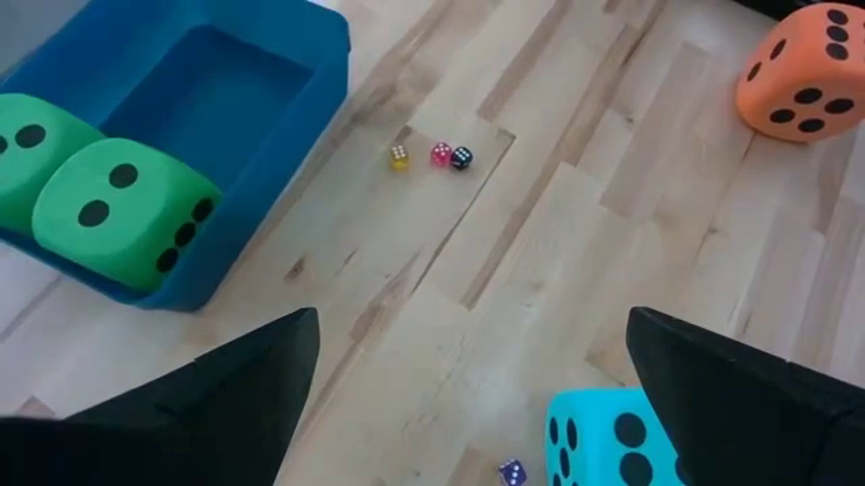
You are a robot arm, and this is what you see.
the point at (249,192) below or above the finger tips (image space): above
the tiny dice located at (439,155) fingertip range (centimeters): 27
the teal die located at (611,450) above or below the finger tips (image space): below
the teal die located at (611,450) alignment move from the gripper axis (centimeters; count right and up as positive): +8, -12
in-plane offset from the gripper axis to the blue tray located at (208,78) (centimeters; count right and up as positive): -21, +6
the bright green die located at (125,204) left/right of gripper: left
